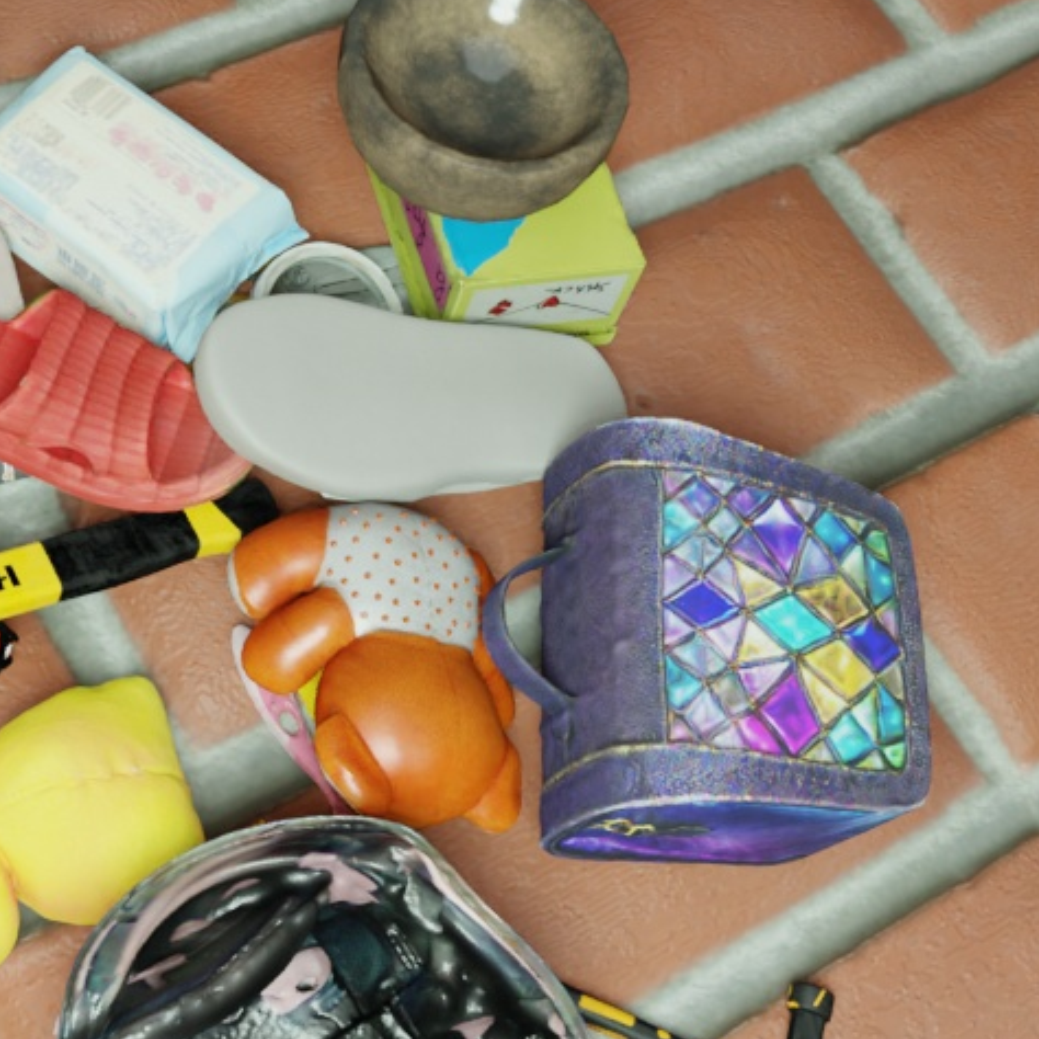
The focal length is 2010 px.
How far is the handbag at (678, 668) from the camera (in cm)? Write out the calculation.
Edges: (485, 634), (922, 634)
Actual span across the view ~ 22.5 cm
Apparent span = 922 - 485 = 437 px
Depth = focal length * actual span / apparent span = 2010 * 22.5 / 437 = 103.5 cm
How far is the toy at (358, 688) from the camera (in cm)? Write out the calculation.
Edges: (375, 503), (375, 818)
Actual span across the view ~ 16.0 cm
Apparent span = 818 - 503 = 315 px
Depth = focal length * actual span / apparent span = 2010 * 16.0 / 315 = 102.1 cm
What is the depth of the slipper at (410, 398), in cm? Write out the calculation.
Edges: (200, 343), (626, 414)
Actual span across the view ~ 23.6 cm
Apparent span = sqrt((626 - 200)**2 + (414 - 343)**2) = 432 px
Depth = focal length * actual span / apparent span = 2010 * 23.6 / 432 = 109.8 cm
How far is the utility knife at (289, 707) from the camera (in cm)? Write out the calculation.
Edges: (328, 508), (328, 802)
Actual span across the view ~ 15.6 cm
Apparent span = 802 - 508 = 294 px
Depth = focal length * actual span / apparent span = 2010 * 15.6 / 294 = 106.7 cm
